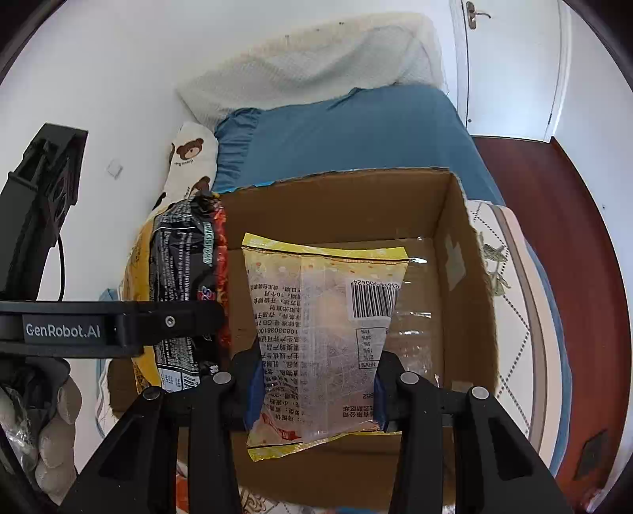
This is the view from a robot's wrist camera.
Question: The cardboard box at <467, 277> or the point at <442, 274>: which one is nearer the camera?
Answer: the cardboard box at <467, 277>

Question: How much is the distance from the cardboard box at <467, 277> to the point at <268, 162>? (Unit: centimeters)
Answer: around 101.8 centimeters

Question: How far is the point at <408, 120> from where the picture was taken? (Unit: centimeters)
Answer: around 83.4 centimeters

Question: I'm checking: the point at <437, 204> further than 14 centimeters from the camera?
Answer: yes

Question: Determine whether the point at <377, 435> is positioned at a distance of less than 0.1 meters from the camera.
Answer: no

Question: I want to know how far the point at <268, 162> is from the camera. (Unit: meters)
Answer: around 1.002 meters

